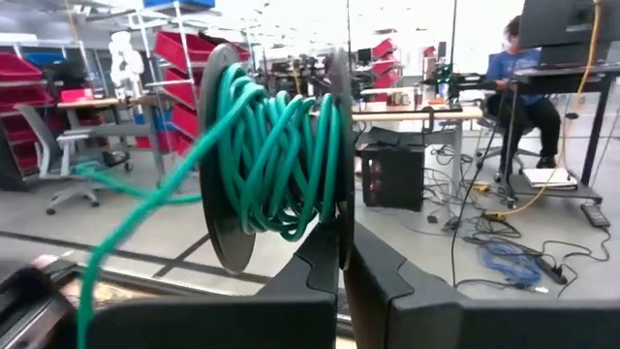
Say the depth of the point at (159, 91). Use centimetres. The camera is 299.2 cm from the point at (159, 91).
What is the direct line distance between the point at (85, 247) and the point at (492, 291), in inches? ~104.8 in
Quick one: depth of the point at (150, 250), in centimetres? Maybe 219.6 cm.
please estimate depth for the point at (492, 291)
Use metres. That's 1.554 m.
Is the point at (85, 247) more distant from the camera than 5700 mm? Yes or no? no
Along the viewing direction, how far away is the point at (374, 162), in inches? The camera is 96.7 in from the point at (374, 162).
